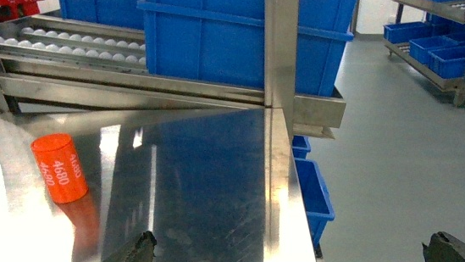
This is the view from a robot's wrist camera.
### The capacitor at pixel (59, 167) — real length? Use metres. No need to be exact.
0.09 metres

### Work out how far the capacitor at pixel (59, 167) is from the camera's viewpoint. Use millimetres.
432 millimetres

